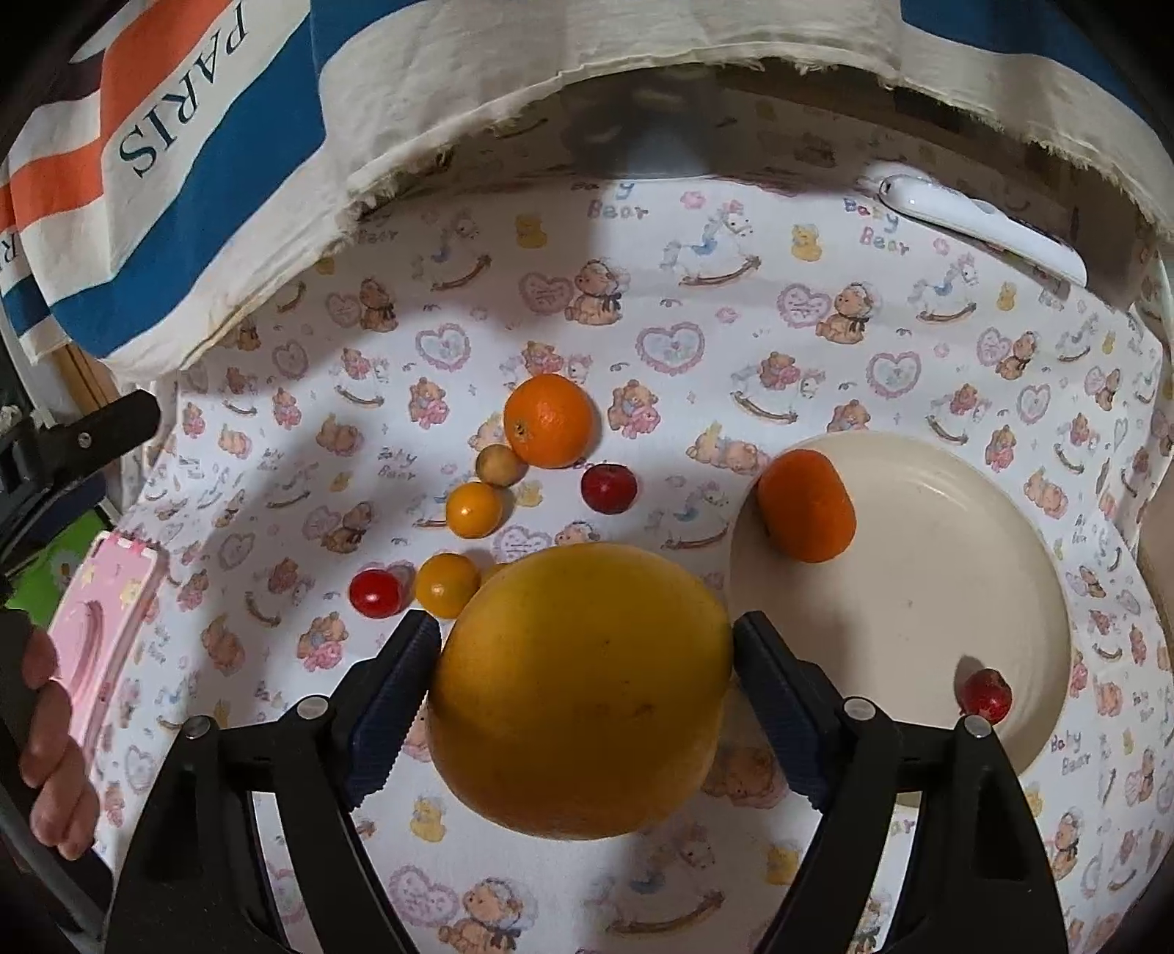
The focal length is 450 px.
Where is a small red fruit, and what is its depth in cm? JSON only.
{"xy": [376, 591], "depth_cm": 18.8}
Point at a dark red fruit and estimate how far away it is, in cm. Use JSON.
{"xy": [610, 486], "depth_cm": 21.5}
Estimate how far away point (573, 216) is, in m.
0.183
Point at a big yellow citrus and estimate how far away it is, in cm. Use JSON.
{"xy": [584, 690], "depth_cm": 8.3}
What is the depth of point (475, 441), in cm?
27.3
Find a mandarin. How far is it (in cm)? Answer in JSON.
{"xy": [808, 507], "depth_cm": 16.7}
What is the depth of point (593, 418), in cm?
26.2
